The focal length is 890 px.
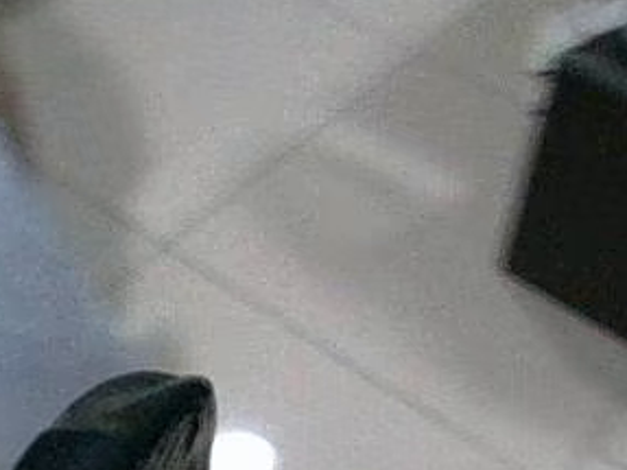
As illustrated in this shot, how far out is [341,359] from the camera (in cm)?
99.6

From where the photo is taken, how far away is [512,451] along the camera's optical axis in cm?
90.9

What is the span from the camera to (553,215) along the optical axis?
0.970 metres

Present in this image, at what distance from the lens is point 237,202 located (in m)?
1.175

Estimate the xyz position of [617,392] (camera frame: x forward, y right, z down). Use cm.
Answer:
(95.5, 33.8, 17.5)

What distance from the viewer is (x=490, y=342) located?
100.9cm

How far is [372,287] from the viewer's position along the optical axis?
106.9 centimetres

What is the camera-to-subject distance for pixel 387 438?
0.924m

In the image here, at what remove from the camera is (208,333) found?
102.4 cm

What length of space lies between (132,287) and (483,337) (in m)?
0.413

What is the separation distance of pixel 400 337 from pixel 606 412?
0.245 meters

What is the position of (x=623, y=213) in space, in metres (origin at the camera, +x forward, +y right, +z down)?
(0.898, 0.319, -0.023)

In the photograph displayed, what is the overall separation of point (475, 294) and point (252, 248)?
0.278 metres

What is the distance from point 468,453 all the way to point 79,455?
0.880 meters

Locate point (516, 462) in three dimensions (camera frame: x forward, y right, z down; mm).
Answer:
(899, 211, 237)

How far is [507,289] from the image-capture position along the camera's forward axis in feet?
3.488
